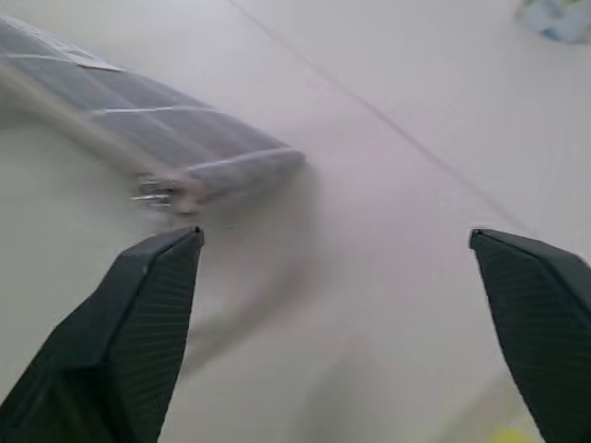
Prompt: In this picture, how far from the camera is pixel [544, 2], in centimetres? Round it. Leave out the unit.
Response: 41

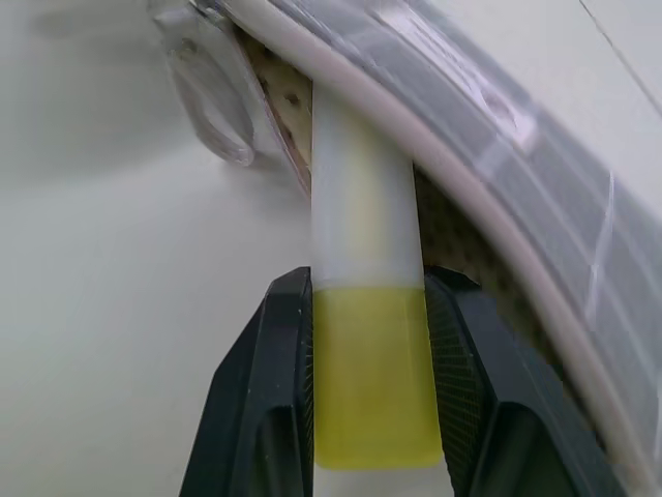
Prompt: In this picture, how far from the camera is pixel [546, 322], in centimetres? Round it. Leave out the unit.
Response: 8

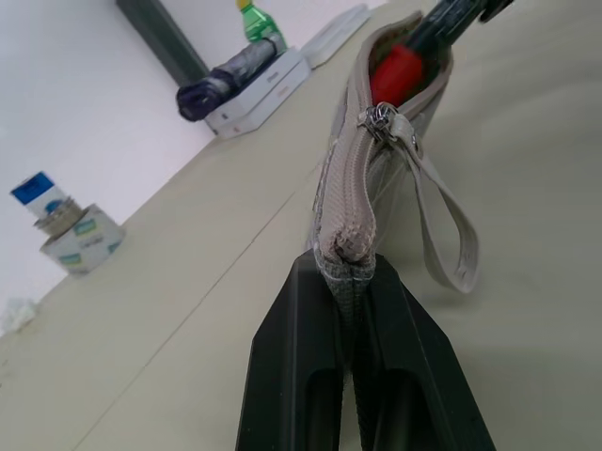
Prompt: In this picture, how far from the camera is pixel [64, 256], in centimetres? Round it. Leave out the unit.
Response: 47

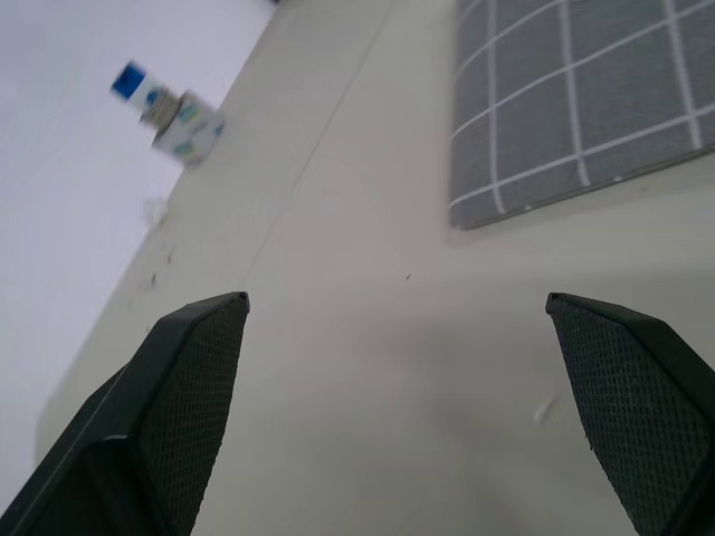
Prompt: In this picture, how far from the camera is pixel [350, 99], in centimetres? Round it. Leave out the unit.
Response: 35

